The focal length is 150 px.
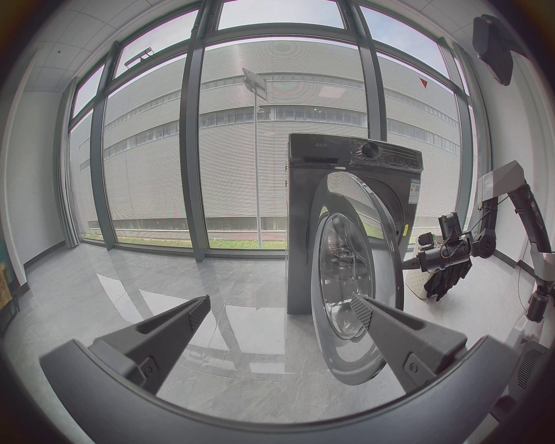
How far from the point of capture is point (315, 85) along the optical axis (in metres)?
0.90

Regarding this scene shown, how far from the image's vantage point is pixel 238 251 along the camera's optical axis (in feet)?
4.31

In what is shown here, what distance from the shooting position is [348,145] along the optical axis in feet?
1.50

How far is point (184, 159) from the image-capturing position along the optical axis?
0.96m

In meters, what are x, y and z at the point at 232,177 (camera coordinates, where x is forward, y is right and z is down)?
(1.149, -0.353, -0.359)

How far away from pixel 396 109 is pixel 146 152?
2.33 m

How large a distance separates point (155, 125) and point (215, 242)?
125.5 cm

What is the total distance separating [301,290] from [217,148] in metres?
1.17

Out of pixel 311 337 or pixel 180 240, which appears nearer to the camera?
pixel 311 337

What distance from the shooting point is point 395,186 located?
49.1cm

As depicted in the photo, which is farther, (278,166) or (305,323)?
(278,166)

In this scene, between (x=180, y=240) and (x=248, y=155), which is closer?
(x=248, y=155)

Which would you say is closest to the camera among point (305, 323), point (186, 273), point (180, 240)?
point (305, 323)

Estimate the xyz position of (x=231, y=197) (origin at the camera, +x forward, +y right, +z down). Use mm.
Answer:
(1198, -375, -202)

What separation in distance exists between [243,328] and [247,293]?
0.845 feet

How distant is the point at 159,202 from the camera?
1.21 metres

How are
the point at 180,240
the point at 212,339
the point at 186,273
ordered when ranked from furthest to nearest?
1. the point at 180,240
2. the point at 186,273
3. the point at 212,339

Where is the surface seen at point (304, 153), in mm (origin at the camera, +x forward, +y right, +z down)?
(465, 92, -225)

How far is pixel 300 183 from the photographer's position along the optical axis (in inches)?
19.85

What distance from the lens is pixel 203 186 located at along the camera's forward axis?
1174mm

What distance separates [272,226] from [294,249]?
69.1 cm

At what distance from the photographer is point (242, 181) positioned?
1158 mm

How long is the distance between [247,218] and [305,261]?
0.77 meters
